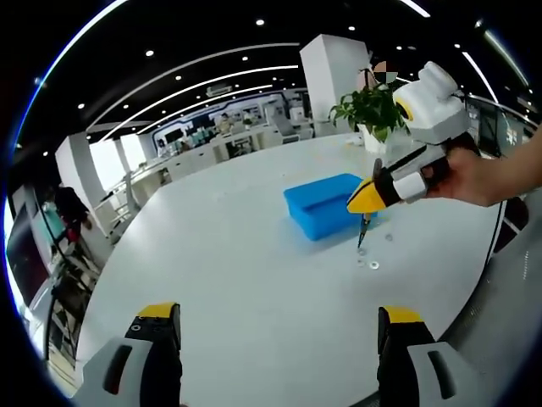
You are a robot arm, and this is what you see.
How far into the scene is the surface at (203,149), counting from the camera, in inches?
89.7

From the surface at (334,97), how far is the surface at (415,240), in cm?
309.8

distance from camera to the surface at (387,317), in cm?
7.6

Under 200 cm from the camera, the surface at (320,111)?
nope

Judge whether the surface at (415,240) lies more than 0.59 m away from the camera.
nope

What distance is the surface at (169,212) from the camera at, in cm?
55.8

